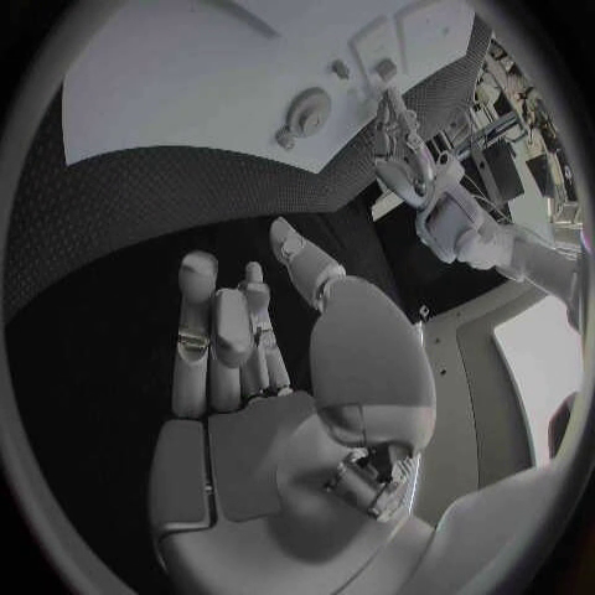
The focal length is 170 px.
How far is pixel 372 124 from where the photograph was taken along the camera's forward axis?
0.236 m

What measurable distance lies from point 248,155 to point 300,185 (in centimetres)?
18.8

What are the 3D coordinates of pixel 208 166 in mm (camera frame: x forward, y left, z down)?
(165, 102, -127)

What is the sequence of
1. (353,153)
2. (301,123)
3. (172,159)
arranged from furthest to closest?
(353,153) → (301,123) → (172,159)

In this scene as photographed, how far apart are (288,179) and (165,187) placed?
8.88 inches

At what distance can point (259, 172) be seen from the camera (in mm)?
236

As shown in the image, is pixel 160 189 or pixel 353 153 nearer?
pixel 160 189

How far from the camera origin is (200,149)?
5.36 inches

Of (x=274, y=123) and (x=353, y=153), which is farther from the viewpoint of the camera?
(x=353, y=153)

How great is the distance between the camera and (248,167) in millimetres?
212

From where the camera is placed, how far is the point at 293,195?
379 mm

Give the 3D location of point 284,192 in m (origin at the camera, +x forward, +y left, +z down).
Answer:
(0.343, 0.017, -0.184)

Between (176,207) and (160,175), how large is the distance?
60 millimetres

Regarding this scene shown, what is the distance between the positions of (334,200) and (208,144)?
53.8cm

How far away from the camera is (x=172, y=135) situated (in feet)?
0.330

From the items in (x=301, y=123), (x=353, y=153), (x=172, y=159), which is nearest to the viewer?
(x=172, y=159)

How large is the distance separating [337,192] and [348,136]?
0.284 meters

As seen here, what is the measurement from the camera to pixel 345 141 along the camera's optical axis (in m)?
0.263

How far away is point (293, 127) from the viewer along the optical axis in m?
0.163

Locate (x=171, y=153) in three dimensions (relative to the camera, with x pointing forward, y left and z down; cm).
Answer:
(11.6, 12.0, -11.4)

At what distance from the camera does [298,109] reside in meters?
0.143

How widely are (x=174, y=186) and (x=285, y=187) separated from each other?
0.746 ft
